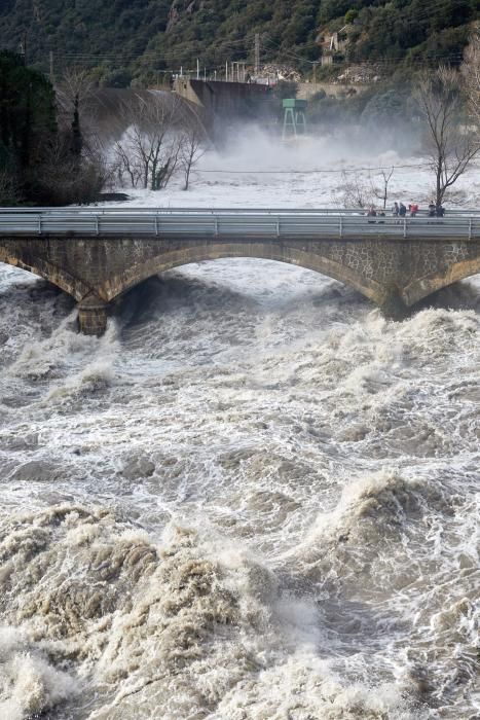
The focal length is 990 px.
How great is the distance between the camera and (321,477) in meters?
21.3

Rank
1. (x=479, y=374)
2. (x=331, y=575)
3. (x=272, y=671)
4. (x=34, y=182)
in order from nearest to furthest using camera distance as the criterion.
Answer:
(x=272, y=671) → (x=331, y=575) → (x=479, y=374) → (x=34, y=182)

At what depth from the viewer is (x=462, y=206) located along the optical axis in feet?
166

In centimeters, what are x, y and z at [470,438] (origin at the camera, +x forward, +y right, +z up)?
(2322, 542, -185)

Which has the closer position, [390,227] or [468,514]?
[468,514]

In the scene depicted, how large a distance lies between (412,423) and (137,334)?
13.0 meters

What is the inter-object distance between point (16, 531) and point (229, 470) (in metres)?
5.34

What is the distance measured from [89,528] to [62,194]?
33.4 meters

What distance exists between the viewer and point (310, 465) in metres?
21.9

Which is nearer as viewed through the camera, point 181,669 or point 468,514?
point 181,669

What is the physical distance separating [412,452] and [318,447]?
2167 mm

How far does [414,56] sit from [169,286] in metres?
48.1

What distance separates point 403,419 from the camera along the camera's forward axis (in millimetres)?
24359

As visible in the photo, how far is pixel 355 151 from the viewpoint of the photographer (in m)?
71.7

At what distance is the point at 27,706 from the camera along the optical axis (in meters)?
14.5

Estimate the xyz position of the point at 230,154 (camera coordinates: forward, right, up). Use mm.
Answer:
(70312, -659, 14608)

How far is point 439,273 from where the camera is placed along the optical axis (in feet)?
106

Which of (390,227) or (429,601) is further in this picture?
(390,227)

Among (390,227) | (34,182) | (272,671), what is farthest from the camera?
(34,182)

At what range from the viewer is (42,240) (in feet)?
111

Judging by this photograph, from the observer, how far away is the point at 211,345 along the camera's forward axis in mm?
32562

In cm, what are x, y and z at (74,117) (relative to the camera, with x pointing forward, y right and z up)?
(5719, -959, 1403)

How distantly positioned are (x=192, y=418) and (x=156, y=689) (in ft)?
36.9
